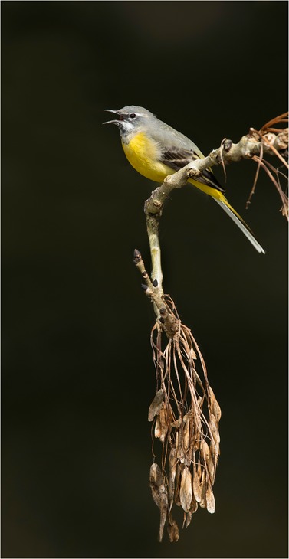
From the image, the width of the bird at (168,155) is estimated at 0.05 m.
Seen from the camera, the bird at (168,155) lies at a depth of 0.77 m.
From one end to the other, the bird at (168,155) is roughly 0.18 m.
